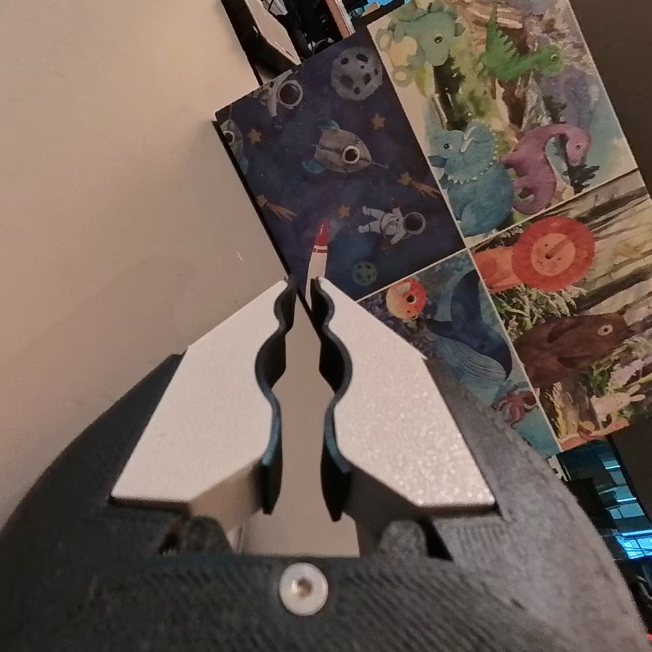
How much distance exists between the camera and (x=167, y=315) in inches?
5.89

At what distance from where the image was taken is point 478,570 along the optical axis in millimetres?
57

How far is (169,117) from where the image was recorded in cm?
20.7

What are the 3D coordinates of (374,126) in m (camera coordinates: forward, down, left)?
(0.248, -0.127, -0.029)

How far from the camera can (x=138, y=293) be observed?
0.462 ft

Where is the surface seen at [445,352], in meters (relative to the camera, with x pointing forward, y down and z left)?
(0.270, 0.018, -0.078)

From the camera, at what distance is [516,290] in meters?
0.263

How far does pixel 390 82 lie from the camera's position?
0.244m

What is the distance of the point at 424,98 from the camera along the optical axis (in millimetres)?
246

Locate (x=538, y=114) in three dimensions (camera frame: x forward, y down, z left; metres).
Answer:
(0.246, -0.130, -0.129)

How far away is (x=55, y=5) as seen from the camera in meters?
0.159

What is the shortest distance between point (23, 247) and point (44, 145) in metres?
0.044

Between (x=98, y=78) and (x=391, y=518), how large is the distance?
0.204 meters

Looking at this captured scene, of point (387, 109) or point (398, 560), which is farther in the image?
point (387, 109)

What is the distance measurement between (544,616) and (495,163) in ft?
0.835

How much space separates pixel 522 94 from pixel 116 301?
25.9 cm

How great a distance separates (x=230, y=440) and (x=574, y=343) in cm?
26.3

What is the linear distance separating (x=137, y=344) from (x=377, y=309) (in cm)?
16.7

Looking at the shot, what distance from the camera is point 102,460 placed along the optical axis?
0.069 meters
